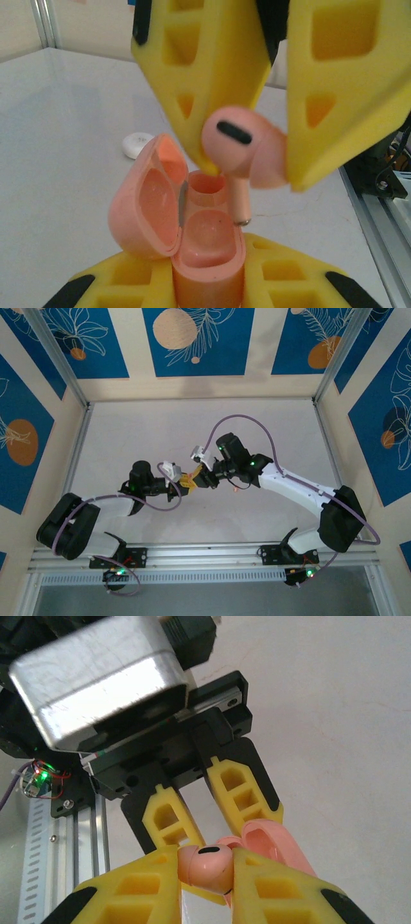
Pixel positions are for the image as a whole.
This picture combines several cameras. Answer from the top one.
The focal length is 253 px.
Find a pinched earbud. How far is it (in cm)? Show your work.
Location: (241, 146)
Edges: (222, 171), (286, 145)
Size in pixels = sqrt((286 - 222)^2 + (171 - 145)^2) = 69 px
Real size: about 1.4 cm
Depth = focal length * real size / size in pixels = 253 * 1.4 / 69 = 5.1 cm
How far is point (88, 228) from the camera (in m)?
0.251
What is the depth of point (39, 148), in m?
0.341
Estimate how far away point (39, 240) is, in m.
0.234
